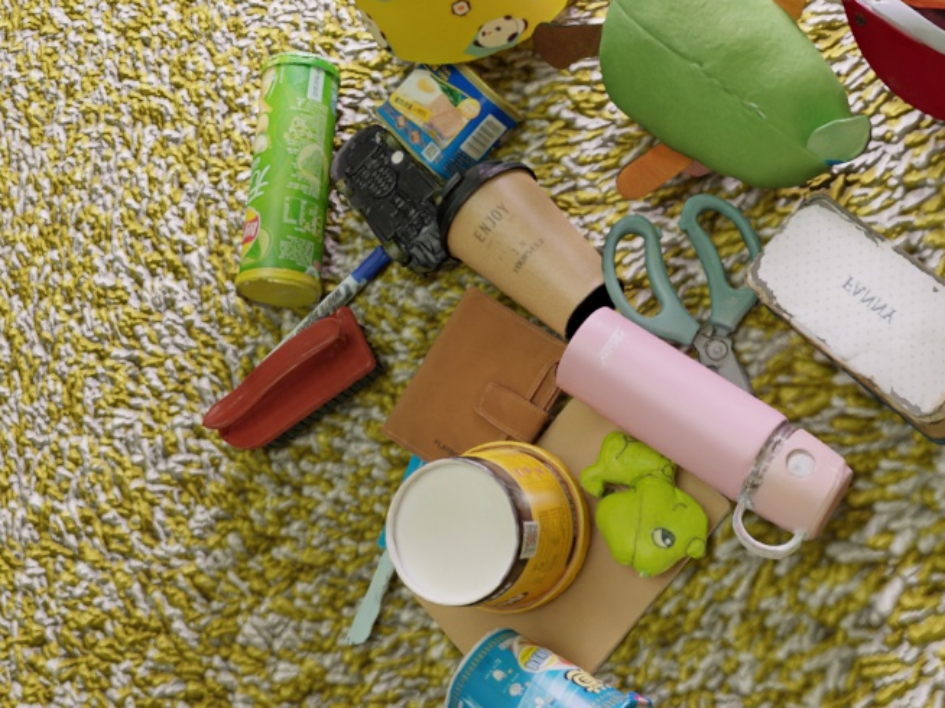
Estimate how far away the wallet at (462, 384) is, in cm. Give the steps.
Edges: (516, 312), (424, 460)
Actual size across the line of sight ≈ 12.9 cm
Size in pixels = sqrt((516 - 424)^2 + (460 - 312)^2) = 174 px
Focal length ≈ 1330 px
Distance from the camera = focal length * actual size / size in pixels = 1330 * 12.9 / 174 = 98.6 cm
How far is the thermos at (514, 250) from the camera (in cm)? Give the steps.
Edges: (460, 175), (583, 321)
Actual size across the line of sight ≈ 14.3 cm
Size in pixels = sqrt((583 - 460)^2 + (321 - 175)^2) = 191 px
Distance from the camera = focal length * actual size / size in pixels = 1330 * 14.3 / 191 = 99.6 cm
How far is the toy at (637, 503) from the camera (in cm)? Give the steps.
Edges: (612, 431), (696, 558)
Actual size across the line of sight ≈ 10.3 cm
Size in pixels = sqrt((696 - 612)^2 + (558 - 431)^2) = 152 px
Distance from the camera = focal length * actual size / size in pixels = 1330 * 10.3 / 152 = 90.1 cm
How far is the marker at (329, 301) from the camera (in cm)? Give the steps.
Edges: (280, 345), (384, 246)
Actual size across the line of sight ≈ 12.0 cm
Size in pixels = sqrt((384 - 280)^2 + (345 - 246)^2) = 144 px
Distance from the camera = focal length * actual size / size in pixels = 1330 * 12.0 / 144 = 110.8 cm
